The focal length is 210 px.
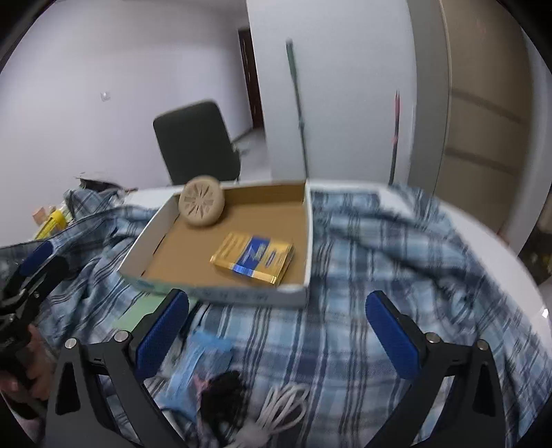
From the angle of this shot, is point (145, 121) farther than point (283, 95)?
Yes

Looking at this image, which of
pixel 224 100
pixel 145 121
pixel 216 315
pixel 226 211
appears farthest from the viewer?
pixel 224 100

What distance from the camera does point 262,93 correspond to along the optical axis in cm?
111.4

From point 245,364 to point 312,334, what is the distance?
2.74 inches

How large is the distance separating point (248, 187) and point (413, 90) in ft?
3.912

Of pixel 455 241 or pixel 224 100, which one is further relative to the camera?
pixel 224 100

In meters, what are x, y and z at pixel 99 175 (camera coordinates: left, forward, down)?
(1.462, 1.268, -0.455)

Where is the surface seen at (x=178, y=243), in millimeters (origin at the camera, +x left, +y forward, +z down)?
(151, 308, 20)

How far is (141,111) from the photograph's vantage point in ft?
5.034

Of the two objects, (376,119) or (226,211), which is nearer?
(226,211)

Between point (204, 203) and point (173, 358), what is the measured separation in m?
0.229

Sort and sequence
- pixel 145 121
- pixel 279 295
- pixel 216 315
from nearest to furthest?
pixel 279 295 < pixel 216 315 < pixel 145 121

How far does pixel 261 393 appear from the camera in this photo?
0.140 metres

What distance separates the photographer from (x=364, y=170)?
4.074ft

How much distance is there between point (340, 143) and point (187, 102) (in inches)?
81.98

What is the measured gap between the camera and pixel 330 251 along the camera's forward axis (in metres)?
0.272

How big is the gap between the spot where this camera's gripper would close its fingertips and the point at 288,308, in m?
0.079

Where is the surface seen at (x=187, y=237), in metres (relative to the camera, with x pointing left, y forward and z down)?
(0.138, 0.316, 0.012)

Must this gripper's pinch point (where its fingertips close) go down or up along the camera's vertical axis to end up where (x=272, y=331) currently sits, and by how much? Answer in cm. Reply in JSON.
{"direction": "down", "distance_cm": 6.2}

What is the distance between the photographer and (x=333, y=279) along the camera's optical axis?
0.766 feet

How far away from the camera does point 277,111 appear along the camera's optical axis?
1.167 meters

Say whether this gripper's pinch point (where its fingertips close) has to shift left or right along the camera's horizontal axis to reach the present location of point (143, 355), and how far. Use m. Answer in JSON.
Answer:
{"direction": "left", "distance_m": 0.049}

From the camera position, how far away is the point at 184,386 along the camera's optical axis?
0.122 meters

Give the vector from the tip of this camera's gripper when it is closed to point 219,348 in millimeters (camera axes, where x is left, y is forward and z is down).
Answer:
(50, 32, 68)

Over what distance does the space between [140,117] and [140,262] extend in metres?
2.057

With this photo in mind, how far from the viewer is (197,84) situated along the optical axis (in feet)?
7.283

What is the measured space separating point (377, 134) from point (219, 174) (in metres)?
0.975
